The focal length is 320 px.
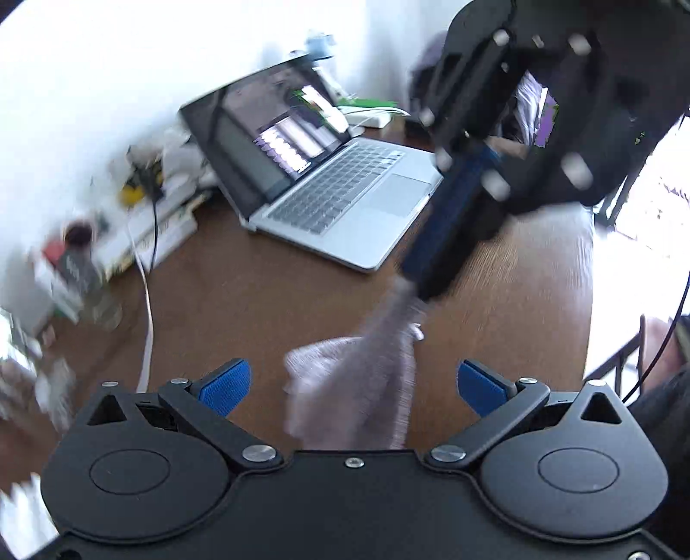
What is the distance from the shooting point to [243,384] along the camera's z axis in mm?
125

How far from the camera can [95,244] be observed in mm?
429

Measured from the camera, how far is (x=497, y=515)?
41 millimetres

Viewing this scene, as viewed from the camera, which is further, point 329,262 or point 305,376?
point 329,262

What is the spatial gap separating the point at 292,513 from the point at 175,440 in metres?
0.033

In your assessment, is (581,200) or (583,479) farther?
(581,200)

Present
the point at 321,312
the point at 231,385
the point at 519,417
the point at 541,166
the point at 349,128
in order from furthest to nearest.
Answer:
the point at 349,128 → the point at 321,312 → the point at 231,385 → the point at 541,166 → the point at 519,417

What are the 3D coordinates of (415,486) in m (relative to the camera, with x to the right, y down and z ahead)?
(0.012, 0.037, 0.051)

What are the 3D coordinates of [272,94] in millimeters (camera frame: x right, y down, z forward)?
(-147, -356, 509)

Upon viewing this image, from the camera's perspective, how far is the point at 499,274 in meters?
0.399

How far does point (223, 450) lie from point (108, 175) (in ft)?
2.181

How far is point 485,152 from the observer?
0.110 m

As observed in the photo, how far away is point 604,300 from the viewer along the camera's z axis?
4.021 feet

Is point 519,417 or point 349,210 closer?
point 519,417

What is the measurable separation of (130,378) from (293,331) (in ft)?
0.776

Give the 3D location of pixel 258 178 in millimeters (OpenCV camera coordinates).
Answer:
(-158, -182, 510)

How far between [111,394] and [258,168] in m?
0.500

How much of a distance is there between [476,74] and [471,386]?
5.44 inches

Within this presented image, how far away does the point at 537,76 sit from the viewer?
97mm

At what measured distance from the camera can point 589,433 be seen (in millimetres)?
56

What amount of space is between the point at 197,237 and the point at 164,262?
0.236 ft

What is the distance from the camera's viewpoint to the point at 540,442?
5.8 cm

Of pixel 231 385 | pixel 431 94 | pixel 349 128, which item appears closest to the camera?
pixel 231 385
